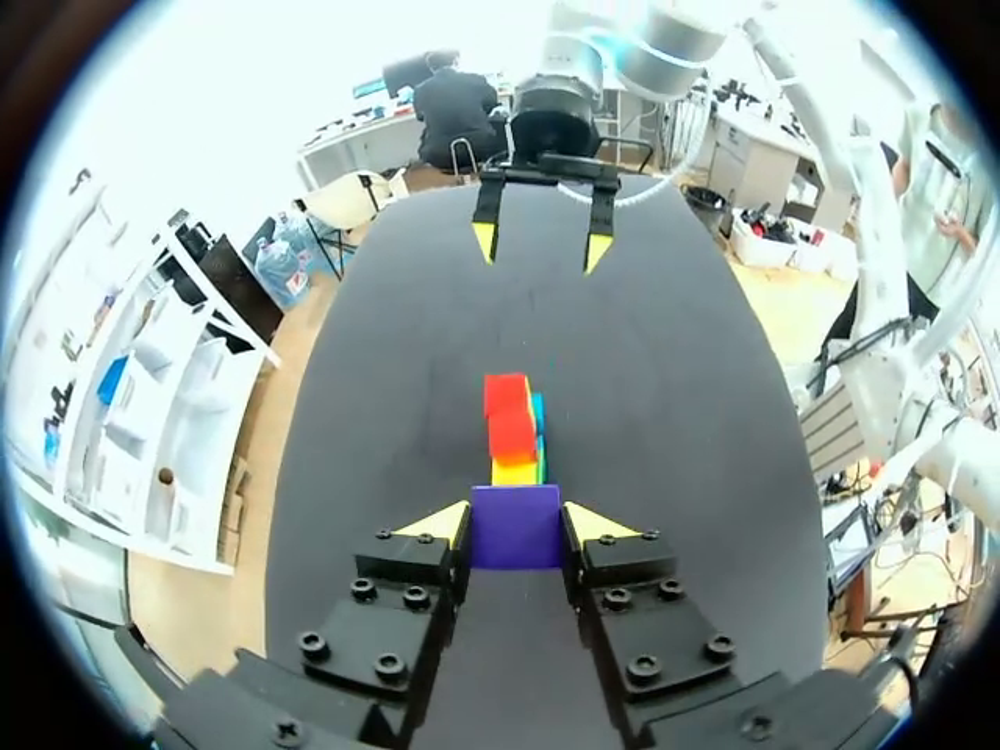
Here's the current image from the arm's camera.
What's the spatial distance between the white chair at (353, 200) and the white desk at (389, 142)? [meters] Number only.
1.745

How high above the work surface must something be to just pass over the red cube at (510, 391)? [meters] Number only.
0.118

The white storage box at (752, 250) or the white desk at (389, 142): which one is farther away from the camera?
white desk

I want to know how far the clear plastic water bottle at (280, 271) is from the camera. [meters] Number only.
1.525

